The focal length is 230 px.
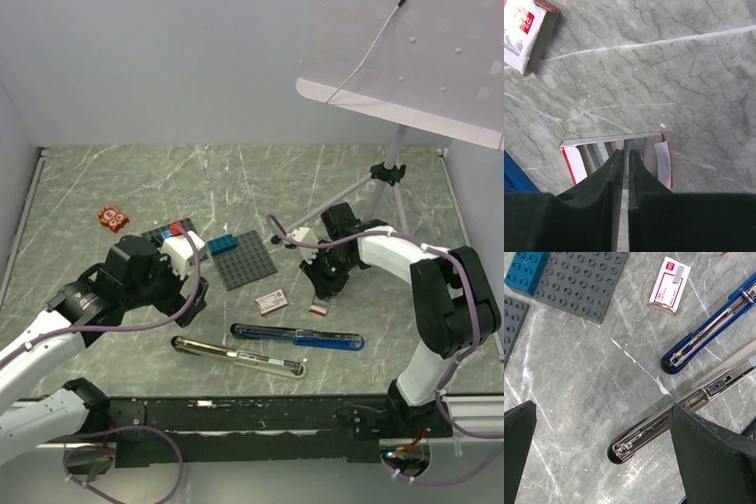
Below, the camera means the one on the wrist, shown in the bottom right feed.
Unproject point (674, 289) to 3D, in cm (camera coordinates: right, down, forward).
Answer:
(5.8, -11.6, 30.3)

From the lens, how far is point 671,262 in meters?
0.305

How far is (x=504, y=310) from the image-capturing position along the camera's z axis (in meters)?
0.284

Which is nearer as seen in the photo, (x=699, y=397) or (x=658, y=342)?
(x=699, y=397)

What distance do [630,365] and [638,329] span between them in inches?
1.95

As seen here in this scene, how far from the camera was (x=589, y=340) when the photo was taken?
302mm

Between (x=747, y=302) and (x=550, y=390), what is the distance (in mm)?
277

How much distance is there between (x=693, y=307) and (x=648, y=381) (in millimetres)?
118

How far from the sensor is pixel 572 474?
0.291m

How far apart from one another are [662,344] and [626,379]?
6.8cm

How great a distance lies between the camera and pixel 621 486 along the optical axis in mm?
297

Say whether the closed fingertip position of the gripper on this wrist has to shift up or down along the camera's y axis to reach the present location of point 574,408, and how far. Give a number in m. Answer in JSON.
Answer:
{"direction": "down", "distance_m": 0.022}

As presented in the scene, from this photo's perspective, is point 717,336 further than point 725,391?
Yes

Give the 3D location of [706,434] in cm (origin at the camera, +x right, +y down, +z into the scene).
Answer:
(3.1, 2.3, 9.4)

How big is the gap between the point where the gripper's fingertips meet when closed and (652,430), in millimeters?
147

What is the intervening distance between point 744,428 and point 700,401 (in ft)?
0.273

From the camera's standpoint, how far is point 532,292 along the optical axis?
0.285 meters

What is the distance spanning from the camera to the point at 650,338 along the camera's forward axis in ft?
1.017

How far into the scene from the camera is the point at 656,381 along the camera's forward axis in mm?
308

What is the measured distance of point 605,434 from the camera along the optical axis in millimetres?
298

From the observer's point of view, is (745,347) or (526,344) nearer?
(526,344)

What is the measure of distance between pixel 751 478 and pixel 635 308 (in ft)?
0.902

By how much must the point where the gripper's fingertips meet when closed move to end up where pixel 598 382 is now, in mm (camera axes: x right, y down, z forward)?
(-24, -12, 152)

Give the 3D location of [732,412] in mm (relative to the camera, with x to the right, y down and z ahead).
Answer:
(137, 46, 315)

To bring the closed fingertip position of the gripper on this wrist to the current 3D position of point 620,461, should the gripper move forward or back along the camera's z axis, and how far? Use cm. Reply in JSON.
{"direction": "forward", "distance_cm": 12.6}
